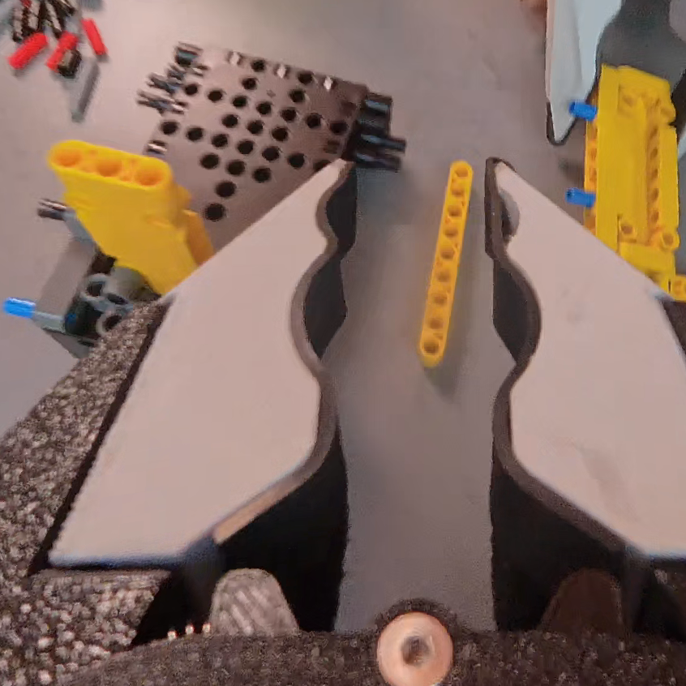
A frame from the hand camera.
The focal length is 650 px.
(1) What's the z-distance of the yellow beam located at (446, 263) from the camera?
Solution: 0.203 m
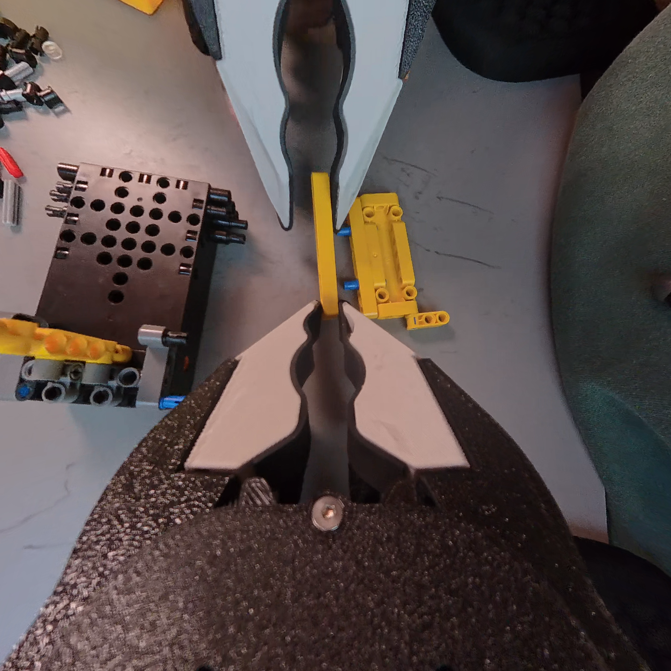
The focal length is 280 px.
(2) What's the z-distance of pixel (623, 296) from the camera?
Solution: 0.141 m
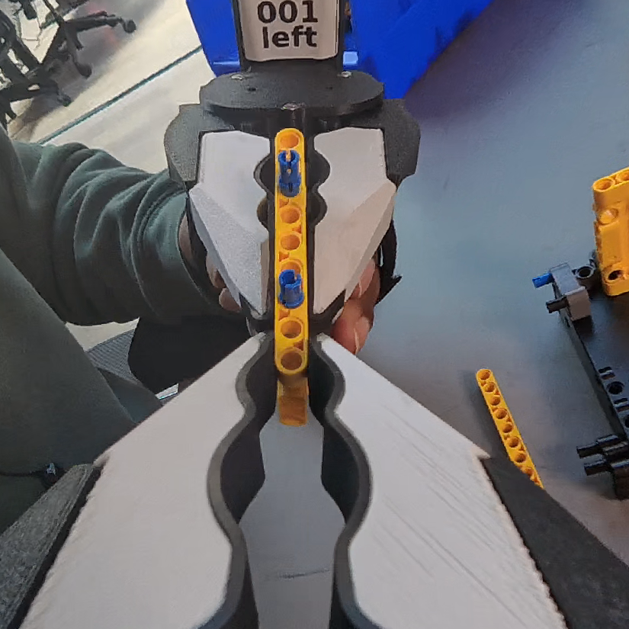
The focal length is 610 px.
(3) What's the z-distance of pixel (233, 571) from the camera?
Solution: 0.073 m
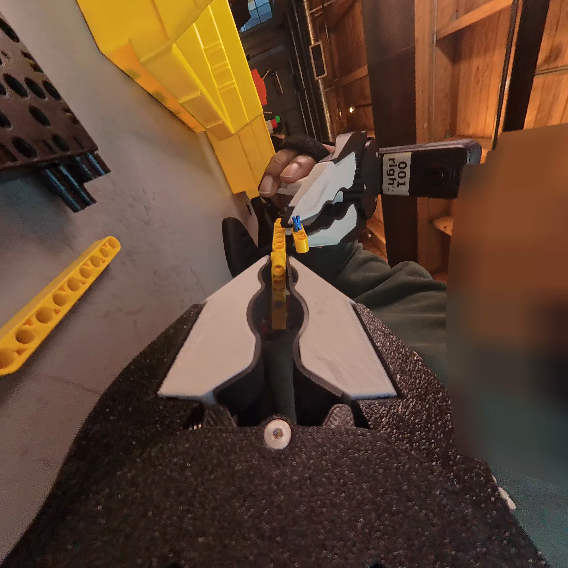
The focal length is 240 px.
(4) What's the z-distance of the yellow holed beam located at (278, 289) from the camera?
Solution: 0.126 m
